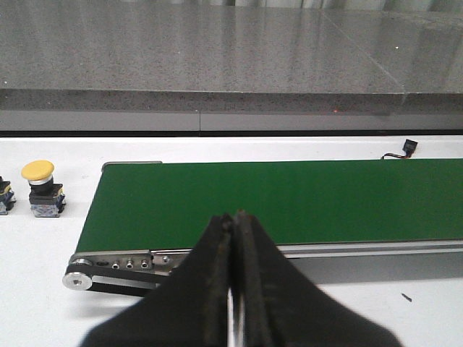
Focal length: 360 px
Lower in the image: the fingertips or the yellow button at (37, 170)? In the image, the fingertips appear lower than the yellow button at (37, 170).
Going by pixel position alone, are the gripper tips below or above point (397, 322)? The gripper tips appear above point (397, 322) in the image.
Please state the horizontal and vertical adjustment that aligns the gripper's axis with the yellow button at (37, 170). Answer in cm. Shift 24.4 centimetres left and 10.3 centimetres down.
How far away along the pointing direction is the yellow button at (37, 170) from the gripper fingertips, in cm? 33.3 centimetres ahead.
